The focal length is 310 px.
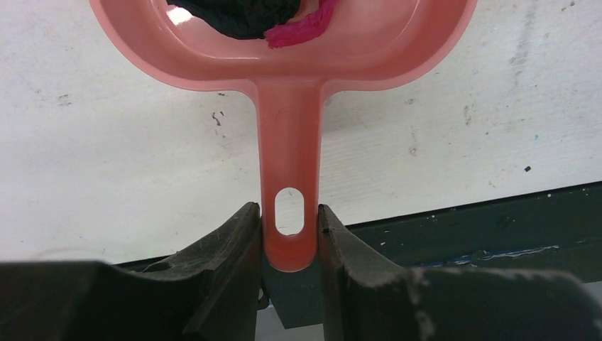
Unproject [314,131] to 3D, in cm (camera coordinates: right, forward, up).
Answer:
(0.6, 12.1, 1.7)

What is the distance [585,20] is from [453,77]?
6.6 centimetres

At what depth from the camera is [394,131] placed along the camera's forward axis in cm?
19.1

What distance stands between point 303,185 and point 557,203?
8.90 inches

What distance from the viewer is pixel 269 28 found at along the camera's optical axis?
0.130 metres

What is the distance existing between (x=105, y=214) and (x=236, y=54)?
0.540ft

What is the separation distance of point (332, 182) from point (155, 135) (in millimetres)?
118

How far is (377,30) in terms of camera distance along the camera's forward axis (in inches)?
5.23

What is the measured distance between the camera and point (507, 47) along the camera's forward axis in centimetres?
16.2

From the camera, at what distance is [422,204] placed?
0.230 metres

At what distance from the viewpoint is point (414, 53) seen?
12.3 cm

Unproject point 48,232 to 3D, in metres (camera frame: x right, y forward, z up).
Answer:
(-0.192, 0.232, -0.045)

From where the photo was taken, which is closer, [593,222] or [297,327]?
[297,327]

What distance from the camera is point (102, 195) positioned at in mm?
212

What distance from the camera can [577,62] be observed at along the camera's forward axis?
16.9 cm

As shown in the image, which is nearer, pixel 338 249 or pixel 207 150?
pixel 338 249

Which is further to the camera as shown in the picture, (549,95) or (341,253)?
(549,95)

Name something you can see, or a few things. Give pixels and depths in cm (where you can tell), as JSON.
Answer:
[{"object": "black scrap", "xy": [234, 14]}, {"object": "magenta scrap", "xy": [304, 27], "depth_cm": 13.1}, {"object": "pink dustpan", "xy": [287, 128], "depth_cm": 12.0}, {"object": "dark base rail", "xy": [483, 227], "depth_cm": 24.8}]
